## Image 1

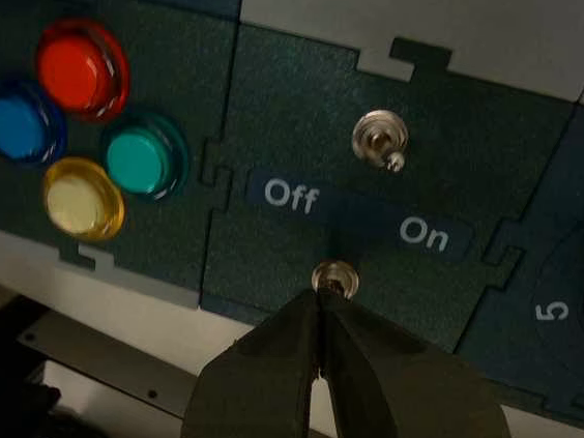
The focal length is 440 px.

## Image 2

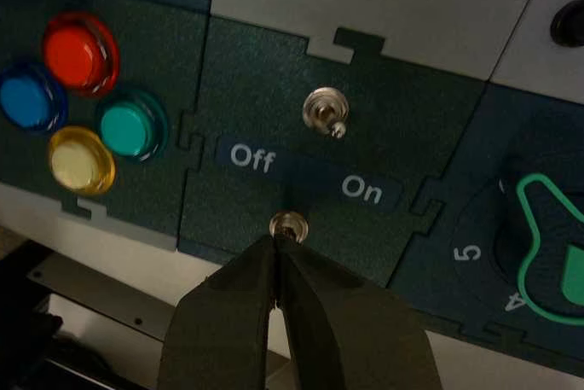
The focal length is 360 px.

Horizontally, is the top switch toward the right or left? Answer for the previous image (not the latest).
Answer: left
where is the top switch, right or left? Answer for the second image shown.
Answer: left
